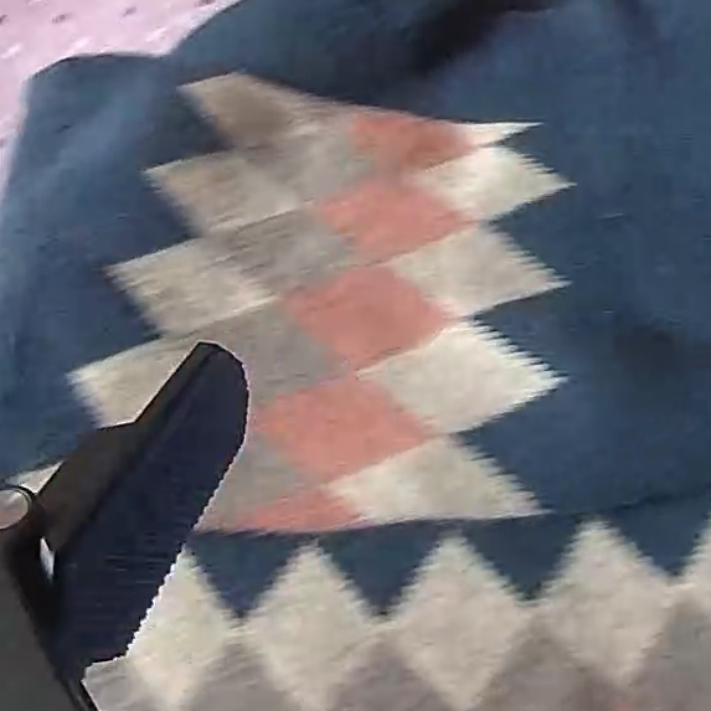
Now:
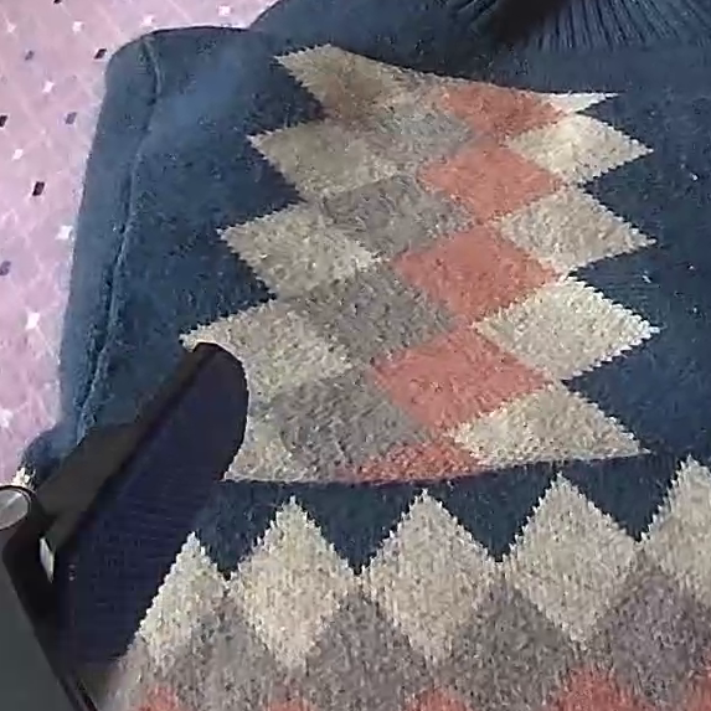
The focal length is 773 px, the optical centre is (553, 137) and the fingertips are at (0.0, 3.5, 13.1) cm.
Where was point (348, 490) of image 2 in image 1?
[230, 538]
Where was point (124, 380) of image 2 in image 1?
[15, 415]
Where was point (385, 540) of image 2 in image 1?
[266, 592]
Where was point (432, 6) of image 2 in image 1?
[351, 31]
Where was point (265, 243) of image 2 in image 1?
[158, 278]
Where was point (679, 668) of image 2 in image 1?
out of view
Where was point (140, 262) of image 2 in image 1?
[38, 295]
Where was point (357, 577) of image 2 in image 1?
[238, 628]
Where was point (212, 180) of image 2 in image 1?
[111, 213]
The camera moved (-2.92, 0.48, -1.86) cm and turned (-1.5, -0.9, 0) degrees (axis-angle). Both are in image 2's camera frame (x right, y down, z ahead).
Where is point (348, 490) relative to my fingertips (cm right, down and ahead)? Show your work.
Match in image 1: (230, 538)
Lens distortion: too large to triangulate
Depth ≈ 22.1 cm
Right of the camera ≈ -6.5 cm
Down from the camera ≈ 11.2 cm
From the fingertips = (right, down, depth) - fingertips = (-6.5, 11.2, 22.1) - (0.0, 3.5, 13.1) = (-6.5, 7.7, 9.0) cm
Would the fingertips close on that exact spot? no
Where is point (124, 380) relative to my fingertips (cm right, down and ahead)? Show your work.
Match in image 1: (15, 415)
Lens distortion: too large to triangulate
Depth ≈ 21.2 cm
Right of the camera ≈ -13.8 cm
Down from the camera ≈ 7.8 cm
From the fingertips = (right, down, depth) - fingertips = (-13.8, 7.8, 21.2) - (0.0, 3.5, 13.1) = (-13.8, 4.3, 8.1) cm
Would the fingertips close on that exact spot? no
